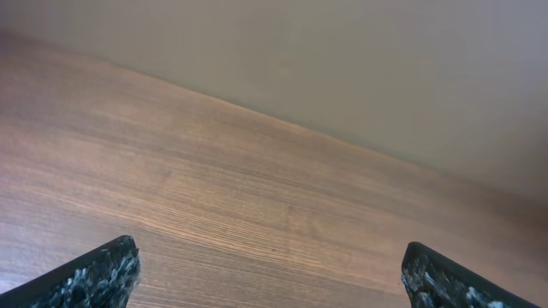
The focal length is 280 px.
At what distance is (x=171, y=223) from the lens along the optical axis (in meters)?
0.30

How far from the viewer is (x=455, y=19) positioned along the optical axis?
0.53 m

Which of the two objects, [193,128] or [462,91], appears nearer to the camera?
[193,128]

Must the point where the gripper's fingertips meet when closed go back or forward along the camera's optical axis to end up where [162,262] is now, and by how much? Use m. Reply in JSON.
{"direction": "forward", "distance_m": 0.161}

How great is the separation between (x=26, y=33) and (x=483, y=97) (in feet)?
3.16

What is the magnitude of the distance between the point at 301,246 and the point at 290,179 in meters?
0.13

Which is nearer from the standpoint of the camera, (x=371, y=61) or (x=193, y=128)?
(x=193, y=128)

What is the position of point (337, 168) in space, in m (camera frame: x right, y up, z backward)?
(0.120, -0.025, -0.529)

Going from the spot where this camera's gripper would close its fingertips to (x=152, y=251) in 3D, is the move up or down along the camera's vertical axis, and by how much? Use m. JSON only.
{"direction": "down", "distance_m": 0.058}

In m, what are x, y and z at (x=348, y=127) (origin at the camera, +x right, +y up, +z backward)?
(0.172, 0.065, -0.650)

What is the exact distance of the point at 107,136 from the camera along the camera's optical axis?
37.8 centimetres

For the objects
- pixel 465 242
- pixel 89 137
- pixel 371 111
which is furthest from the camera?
pixel 371 111

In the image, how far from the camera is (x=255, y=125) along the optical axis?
560 mm

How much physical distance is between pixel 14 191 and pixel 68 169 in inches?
1.98

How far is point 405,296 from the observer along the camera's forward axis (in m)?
0.32

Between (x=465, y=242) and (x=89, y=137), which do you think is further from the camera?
(x=465, y=242)

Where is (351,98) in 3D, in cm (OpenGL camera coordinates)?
(17.0, 12.4, -61.5)

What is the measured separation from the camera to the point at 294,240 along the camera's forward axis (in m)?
0.34

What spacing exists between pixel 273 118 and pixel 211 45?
0.20m

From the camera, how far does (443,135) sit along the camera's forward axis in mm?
655

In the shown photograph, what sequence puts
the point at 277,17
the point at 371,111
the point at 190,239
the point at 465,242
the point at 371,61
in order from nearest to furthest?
the point at 190,239
the point at 465,242
the point at 277,17
the point at 371,61
the point at 371,111

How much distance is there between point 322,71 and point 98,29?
0.46 m

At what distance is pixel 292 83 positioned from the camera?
60.1 centimetres

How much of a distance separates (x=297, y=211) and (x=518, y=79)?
0.58 metres

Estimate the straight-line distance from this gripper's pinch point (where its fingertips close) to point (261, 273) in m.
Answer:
0.21

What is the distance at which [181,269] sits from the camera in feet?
0.85

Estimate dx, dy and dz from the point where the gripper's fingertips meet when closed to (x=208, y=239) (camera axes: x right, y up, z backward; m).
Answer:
(-0.069, -0.057, -0.199)
